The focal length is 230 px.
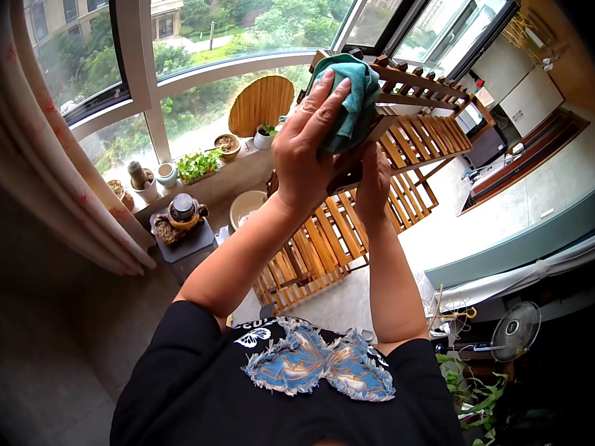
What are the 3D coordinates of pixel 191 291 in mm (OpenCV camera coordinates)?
(-153, 102, 298)

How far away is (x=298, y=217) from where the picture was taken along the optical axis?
287 millimetres

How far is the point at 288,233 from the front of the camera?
29.2cm

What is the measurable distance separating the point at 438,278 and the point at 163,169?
2.369 m

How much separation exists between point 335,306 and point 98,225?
1.505 metres

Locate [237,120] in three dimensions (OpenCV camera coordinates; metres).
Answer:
(-0.316, -0.555, 1.114)

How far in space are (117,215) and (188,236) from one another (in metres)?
0.375

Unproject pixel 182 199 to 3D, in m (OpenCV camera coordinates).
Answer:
(-0.463, -0.095, 0.834)

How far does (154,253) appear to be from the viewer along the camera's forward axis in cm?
122.3

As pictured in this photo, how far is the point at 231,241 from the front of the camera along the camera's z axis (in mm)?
302

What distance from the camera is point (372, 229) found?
0.321m

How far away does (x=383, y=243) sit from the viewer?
31.7cm

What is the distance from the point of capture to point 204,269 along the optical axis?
301mm

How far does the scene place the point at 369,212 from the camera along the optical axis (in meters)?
0.310

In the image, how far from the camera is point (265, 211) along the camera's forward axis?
0.966ft
